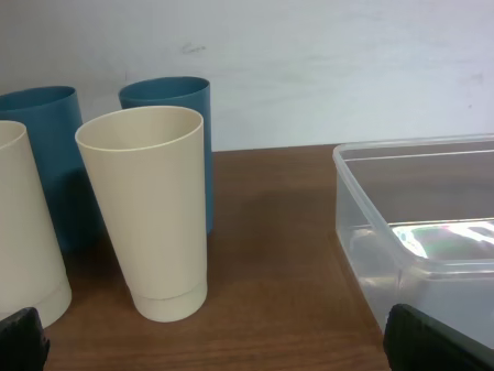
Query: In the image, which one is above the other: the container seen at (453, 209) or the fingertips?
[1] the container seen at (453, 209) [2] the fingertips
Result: [1]
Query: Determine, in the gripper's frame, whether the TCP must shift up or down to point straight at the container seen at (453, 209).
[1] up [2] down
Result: [2]
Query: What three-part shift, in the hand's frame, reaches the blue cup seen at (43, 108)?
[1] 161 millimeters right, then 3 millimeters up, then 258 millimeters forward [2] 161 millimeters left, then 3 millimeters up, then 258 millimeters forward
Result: [2]
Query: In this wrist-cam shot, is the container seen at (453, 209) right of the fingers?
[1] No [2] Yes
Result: [2]
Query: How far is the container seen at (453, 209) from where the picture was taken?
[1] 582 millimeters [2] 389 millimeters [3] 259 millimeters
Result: [2]
